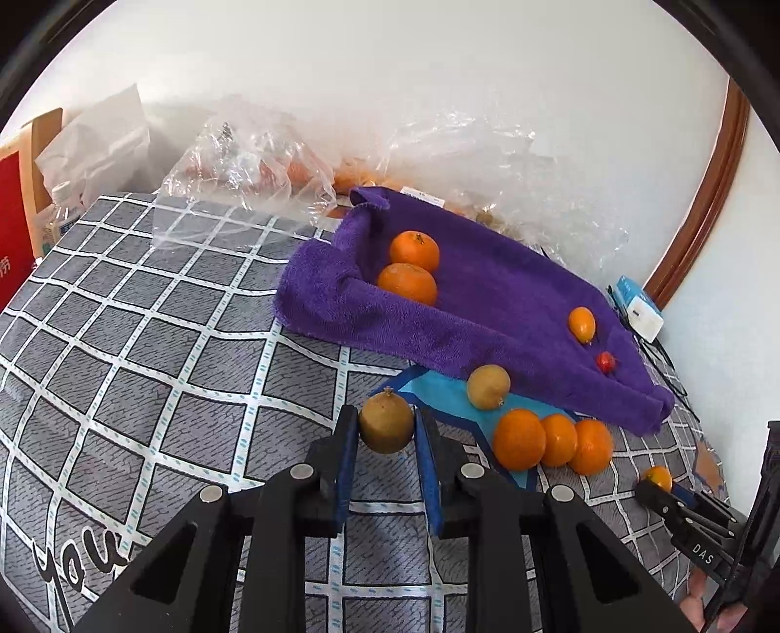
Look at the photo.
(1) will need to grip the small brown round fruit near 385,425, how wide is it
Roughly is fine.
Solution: roughly 2 centimeters
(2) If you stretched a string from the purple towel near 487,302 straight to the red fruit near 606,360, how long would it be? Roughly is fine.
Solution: roughly 14 centimeters
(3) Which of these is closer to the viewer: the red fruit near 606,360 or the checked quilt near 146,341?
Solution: the checked quilt
